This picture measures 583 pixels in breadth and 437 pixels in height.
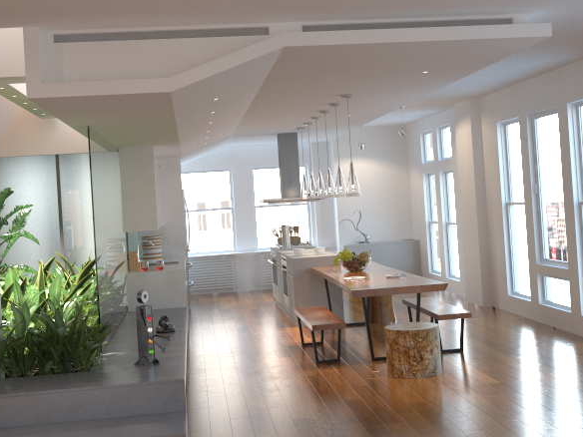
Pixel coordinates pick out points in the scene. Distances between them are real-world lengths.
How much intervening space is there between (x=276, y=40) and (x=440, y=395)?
2.96 m

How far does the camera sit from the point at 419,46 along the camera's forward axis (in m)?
5.94

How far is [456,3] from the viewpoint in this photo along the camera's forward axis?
548 cm

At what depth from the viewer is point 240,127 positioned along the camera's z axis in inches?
452

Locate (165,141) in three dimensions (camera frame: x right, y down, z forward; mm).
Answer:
(-1378, -847, 9671)

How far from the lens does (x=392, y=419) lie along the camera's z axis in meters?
6.09

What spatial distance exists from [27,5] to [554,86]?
19.3 ft

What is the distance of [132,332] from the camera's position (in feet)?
28.0

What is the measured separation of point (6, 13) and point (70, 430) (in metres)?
2.64

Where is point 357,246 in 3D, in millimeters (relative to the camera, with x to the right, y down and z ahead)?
(1112, 472, 14810)

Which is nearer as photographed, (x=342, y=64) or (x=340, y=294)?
(x=342, y=64)

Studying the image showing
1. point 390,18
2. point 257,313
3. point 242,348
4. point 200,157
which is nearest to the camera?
point 390,18

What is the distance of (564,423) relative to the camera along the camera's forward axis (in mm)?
5699

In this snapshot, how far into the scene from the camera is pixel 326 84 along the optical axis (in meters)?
7.65

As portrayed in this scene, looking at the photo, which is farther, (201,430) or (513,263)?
(513,263)

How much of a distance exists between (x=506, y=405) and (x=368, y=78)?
289 centimetres

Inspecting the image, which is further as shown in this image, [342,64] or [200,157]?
[200,157]

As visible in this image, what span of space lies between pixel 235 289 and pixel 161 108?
9345 millimetres

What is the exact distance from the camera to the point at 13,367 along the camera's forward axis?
6539mm

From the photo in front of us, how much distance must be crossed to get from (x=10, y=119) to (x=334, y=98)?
14.0ft

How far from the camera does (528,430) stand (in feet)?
18.4

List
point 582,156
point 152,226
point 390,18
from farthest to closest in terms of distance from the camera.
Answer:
1. point 152,226
2. point 582,156
3. point 390,18

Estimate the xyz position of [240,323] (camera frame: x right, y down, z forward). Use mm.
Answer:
(-655, 1343, 11403)
